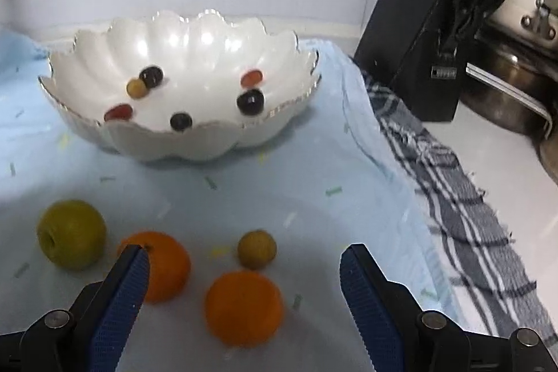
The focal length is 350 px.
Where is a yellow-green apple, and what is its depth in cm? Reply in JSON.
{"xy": [71, 234], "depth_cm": 19.4}
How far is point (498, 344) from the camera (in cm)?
6.2
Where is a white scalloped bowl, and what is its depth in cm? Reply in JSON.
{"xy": [280, 58], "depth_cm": 39.7}
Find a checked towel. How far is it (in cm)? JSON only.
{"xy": [457, 194], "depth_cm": 29.6}
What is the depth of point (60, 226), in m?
0.194
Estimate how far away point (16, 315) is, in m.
0.174
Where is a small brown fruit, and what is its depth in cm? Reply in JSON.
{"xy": [256, 248], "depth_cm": 21.9}
